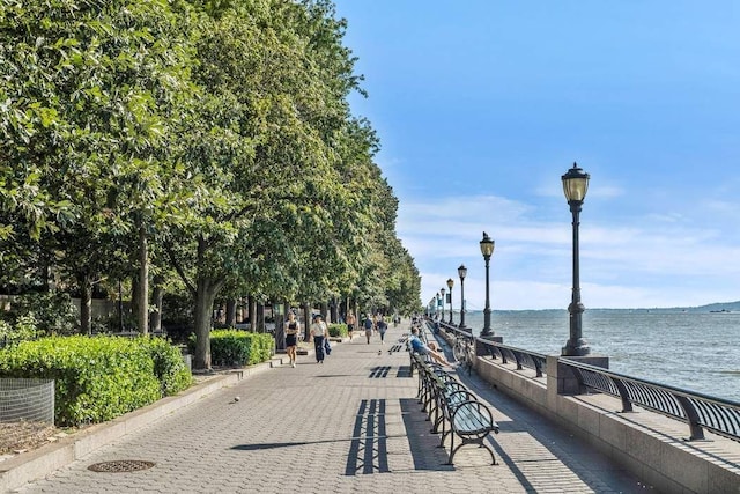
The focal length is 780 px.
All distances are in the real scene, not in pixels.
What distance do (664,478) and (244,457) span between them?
15.9 feet

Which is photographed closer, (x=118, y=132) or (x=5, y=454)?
(x=5, y=454)

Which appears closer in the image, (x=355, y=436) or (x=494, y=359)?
(x=355, y=436)

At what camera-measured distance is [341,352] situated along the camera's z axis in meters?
34.8

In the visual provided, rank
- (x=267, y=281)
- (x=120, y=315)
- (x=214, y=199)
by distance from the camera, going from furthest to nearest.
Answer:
1. (x=120, y=315)
2. (x=267, y=281)
3. (x=214, y=199)

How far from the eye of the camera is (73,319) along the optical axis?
96.0 feet

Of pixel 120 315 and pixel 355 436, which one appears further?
pixel 120 315

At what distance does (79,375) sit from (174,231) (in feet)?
26.3

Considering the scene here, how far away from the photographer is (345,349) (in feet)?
121

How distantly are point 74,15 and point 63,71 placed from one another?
82cm

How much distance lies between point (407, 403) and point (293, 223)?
21.7 ft

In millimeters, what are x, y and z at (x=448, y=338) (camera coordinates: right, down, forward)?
(4077, 4771, 40875)

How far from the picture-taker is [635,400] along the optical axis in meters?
9.59

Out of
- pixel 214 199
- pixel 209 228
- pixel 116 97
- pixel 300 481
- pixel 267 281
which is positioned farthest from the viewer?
pixel 267 281

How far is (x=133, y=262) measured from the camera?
25016mm

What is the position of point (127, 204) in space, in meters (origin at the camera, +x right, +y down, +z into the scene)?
(-3.36, -0.59, 10.87)

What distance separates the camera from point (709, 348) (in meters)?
78.4

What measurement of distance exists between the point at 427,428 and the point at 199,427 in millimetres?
3502

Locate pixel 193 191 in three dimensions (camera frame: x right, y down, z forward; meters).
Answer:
(-2.88, -0.91, 12.78)

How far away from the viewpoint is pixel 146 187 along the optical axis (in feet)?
33.9

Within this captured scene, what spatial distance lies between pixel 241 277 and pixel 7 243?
748 centimetres

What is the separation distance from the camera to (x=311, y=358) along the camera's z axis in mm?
30250

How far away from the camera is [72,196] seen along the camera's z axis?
11023 millimetres
